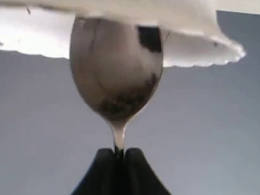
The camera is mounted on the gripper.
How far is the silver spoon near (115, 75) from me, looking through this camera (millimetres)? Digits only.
106
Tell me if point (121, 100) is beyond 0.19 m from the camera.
No.
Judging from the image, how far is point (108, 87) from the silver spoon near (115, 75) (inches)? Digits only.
0.2
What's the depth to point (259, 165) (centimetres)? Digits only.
68.1
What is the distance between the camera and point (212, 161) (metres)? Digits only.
0.670
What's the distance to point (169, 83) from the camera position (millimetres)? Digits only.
663
